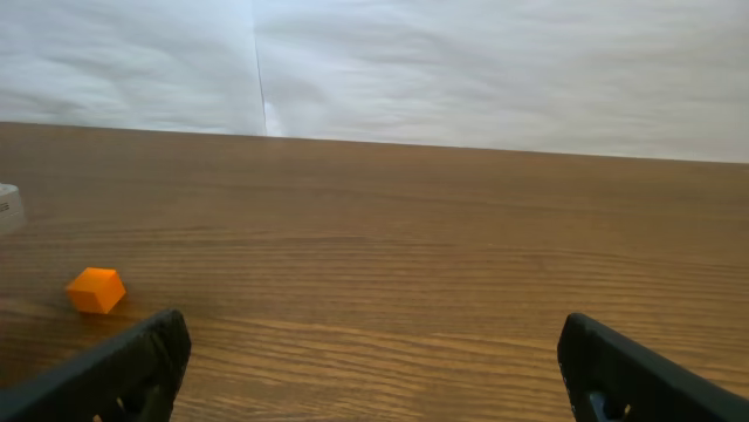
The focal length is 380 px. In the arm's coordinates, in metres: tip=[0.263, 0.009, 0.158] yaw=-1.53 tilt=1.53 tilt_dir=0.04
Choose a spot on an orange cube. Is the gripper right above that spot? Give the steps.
Orange cube: at (95, 291)
Where the gripper would land: below the picture
Gap right in the picture ≈ -0.227 m
Gap up in the picture ≈ 0.158 m
Picture right, in the arm's axes = (cos(yaw), sin(yaw)) = (cos(-1.53), sin(-1.53)) = (0.041, -0.999)
Picture up, in the arm's axes = (-sin(yaw), cos(yaw)) = (0.999, 0.041)
Move = gap right * picture right + gap up * picture up = -0.227 * (0.041, -0.999) + 0.158 * (0.999, 0.041) = (0.149, 0.233) m
New position = tip + move = (0.263, 0.009) + (0.149, 0.233) = (0.412, 0.242) m
Distance to move = sqrt(0.149^2 + 0.233^2) = 0.277 m
Lined up (within 0.02 m)? 0.277 >= 0.02, so no
